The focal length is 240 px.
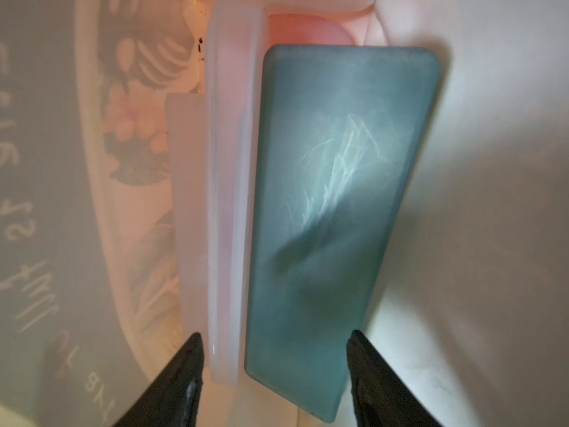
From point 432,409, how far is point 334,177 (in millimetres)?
117

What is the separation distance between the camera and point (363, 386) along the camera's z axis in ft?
0.288

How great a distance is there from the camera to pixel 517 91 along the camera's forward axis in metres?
0.075

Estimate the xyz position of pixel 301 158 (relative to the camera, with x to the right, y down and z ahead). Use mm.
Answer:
(7, -21, 100)

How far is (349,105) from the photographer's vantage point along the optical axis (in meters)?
0.093

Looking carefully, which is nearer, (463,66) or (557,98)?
(557,98)

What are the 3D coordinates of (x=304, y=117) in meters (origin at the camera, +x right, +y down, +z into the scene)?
(0.008, -0.037, 0.097)

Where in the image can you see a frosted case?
[227,184]

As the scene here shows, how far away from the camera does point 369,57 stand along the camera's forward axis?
0.282ft

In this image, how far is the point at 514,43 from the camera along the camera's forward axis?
0.073 meters

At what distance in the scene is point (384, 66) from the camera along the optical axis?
0.279 feet

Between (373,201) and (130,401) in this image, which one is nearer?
(373,201)

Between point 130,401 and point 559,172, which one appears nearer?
point 559,172

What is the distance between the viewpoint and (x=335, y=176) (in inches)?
3.85

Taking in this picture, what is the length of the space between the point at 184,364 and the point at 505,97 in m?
0.131

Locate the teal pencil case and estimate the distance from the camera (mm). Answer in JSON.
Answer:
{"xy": [331, 204], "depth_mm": 100}

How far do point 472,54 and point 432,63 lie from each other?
0.063 ft

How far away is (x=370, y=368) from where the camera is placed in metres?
0.079

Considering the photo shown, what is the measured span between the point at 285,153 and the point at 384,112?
40 mm
